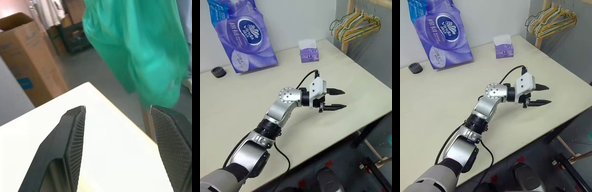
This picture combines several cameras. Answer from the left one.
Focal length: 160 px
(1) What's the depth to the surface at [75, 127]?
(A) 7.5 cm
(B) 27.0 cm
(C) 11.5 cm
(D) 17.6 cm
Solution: A
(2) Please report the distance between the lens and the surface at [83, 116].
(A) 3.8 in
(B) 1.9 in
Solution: A
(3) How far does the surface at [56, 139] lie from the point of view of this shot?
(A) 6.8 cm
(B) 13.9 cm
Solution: A
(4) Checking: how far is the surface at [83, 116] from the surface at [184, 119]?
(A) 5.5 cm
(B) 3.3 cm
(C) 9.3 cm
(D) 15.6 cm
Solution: A
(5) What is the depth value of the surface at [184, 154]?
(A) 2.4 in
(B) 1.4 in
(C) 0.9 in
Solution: A
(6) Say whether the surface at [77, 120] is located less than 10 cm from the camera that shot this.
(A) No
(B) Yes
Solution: B
